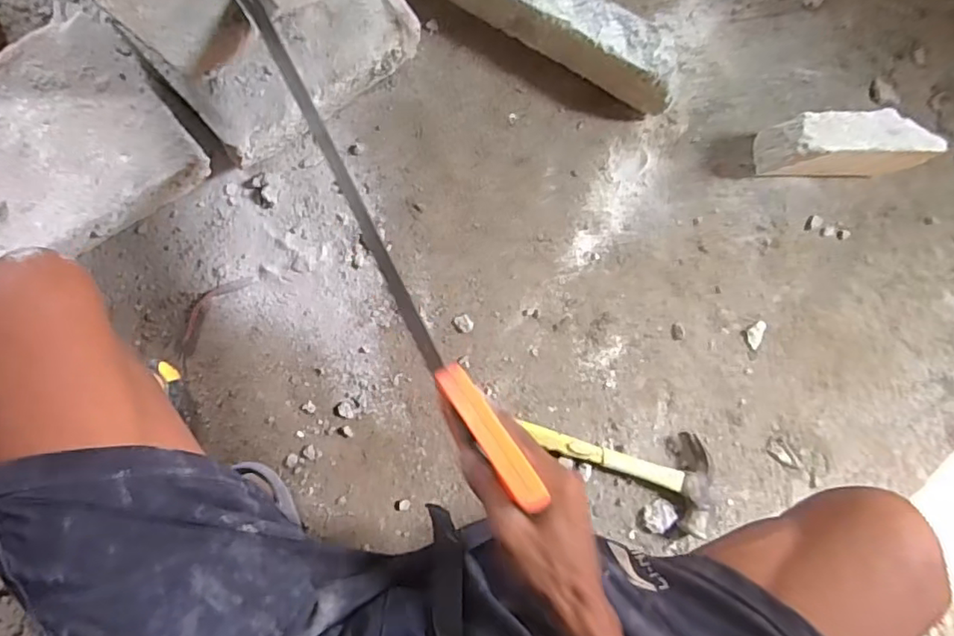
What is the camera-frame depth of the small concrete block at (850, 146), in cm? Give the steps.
Edge pixels: (752, 149), (946, 140)
Physical size parallel to the image plane ≈ 23.7 cm
Size in pixels = √((946 − 752)² + (149 − 140)²) = 194 px
Focal length ≈ 570 px
Distance from the camera = focal length × physical size ÷ size in pixels = 570 × 23.7 ÷ 194 = 69.6 cm
